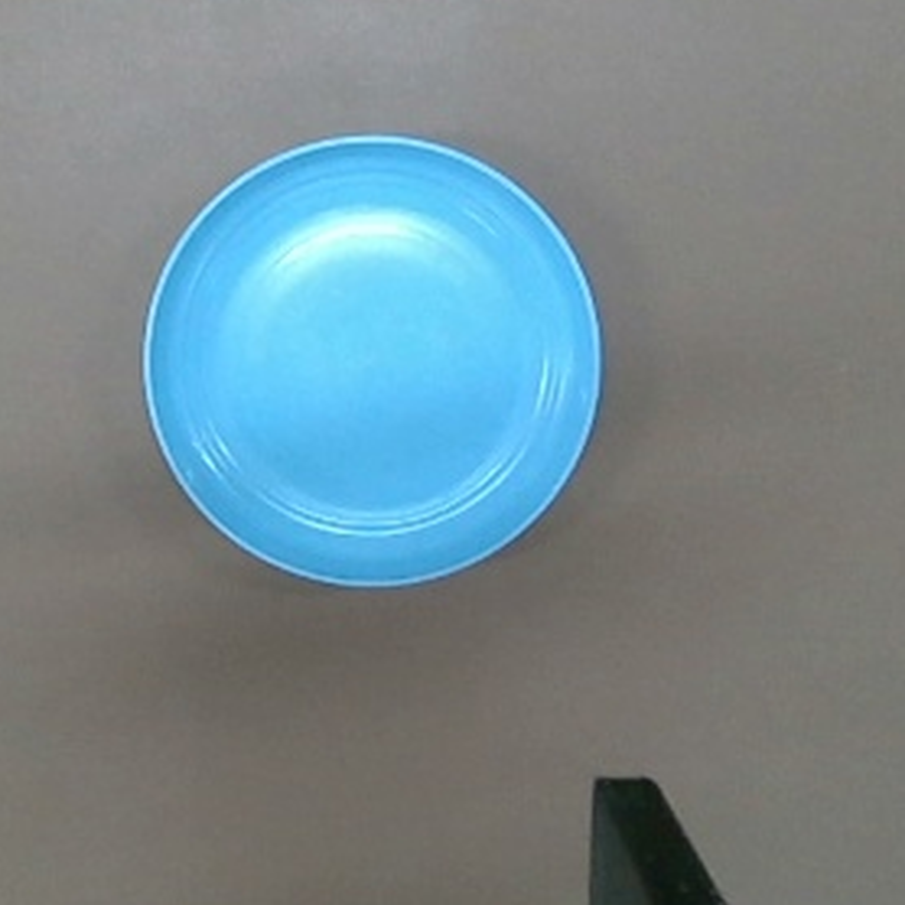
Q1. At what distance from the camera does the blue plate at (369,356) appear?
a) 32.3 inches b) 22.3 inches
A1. b

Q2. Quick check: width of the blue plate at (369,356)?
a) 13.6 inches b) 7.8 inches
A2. b

